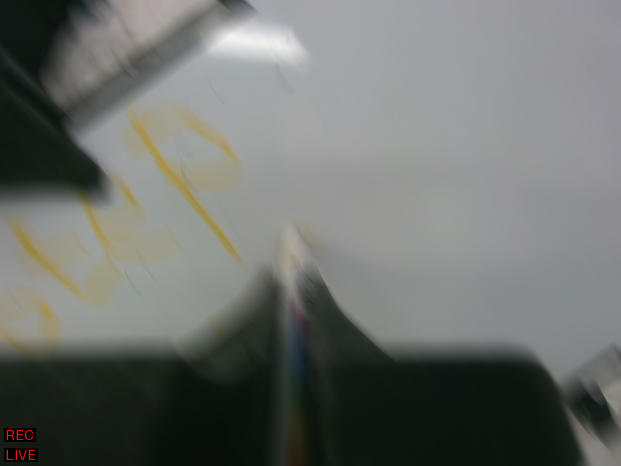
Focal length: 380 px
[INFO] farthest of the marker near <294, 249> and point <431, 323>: point <431, 323>
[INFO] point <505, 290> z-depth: 22.7cm
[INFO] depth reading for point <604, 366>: 24.3cm
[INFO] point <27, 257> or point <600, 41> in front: point <27, 257>
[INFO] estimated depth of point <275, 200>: 18.6cm
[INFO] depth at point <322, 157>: 18.5cm
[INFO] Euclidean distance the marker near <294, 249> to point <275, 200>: 2.7cm
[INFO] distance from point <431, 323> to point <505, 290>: 4.9cm
